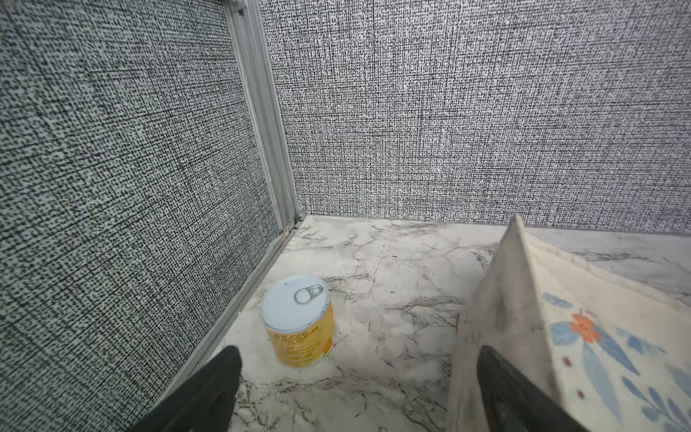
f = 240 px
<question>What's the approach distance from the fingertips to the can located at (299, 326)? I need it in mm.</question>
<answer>102</answer>
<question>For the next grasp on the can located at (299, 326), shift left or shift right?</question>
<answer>left</answer>
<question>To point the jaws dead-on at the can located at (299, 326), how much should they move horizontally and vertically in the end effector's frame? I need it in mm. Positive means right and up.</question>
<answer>(-51, -102)</answer>
